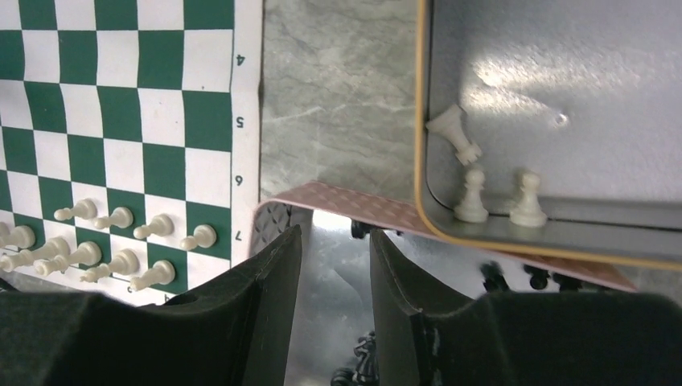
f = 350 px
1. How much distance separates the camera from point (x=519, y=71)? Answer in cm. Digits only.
17
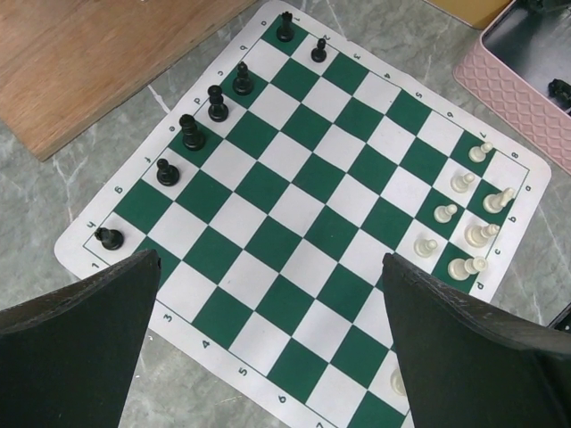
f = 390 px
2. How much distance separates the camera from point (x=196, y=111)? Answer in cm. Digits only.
36
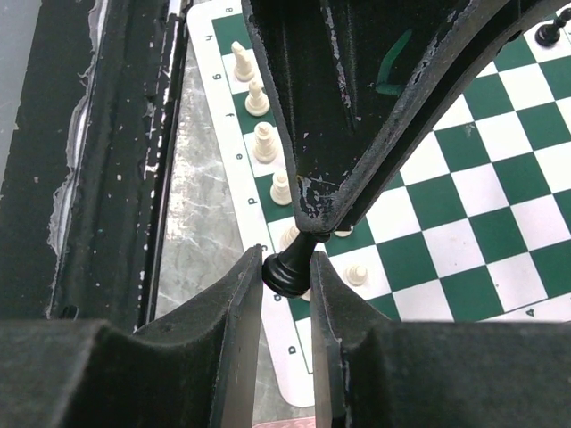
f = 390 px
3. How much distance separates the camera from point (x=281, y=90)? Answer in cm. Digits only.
11
